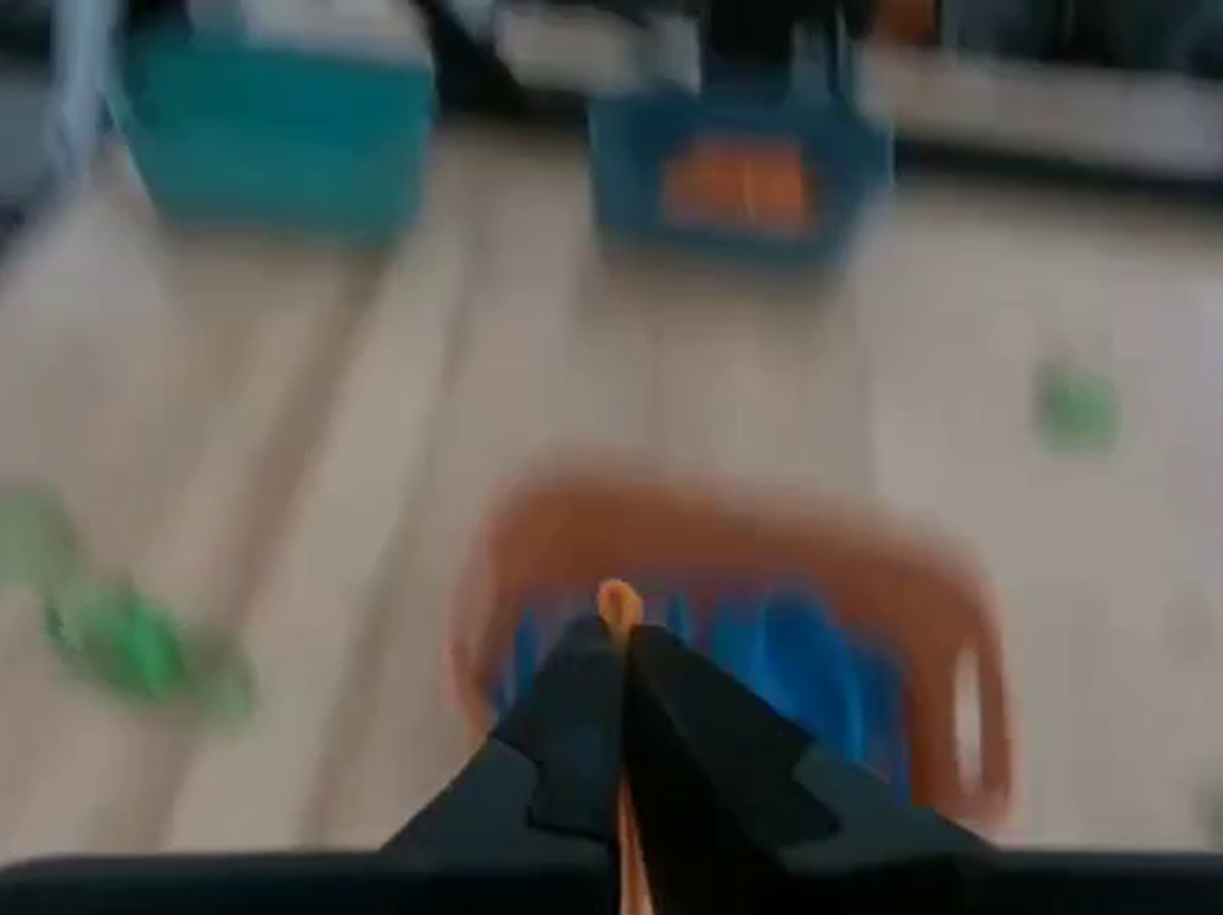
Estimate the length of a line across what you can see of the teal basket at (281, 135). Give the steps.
Physical span ≈ 15.1 cm
Edge pixels: (116, 115), (427, 153)
Span in the image = √((427 - 116)² + (153 - 115)²) = 313 px
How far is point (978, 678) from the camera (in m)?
0.265
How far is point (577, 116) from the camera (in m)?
0.569
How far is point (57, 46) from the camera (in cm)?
56.3
